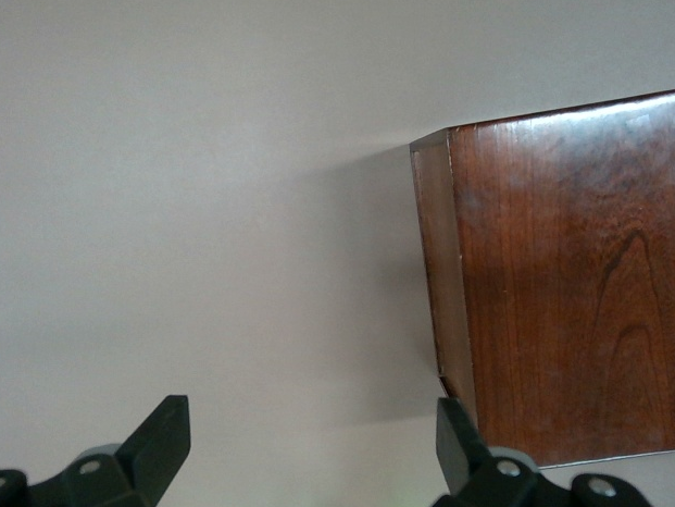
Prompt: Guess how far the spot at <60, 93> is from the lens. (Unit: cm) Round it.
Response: It's about 56 centimeters away.

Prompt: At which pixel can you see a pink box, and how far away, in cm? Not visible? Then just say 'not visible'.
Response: not visible

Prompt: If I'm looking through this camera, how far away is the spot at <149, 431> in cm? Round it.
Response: Estimated at 12 centimeters.

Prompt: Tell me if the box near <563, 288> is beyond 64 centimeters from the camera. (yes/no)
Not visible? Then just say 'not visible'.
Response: no

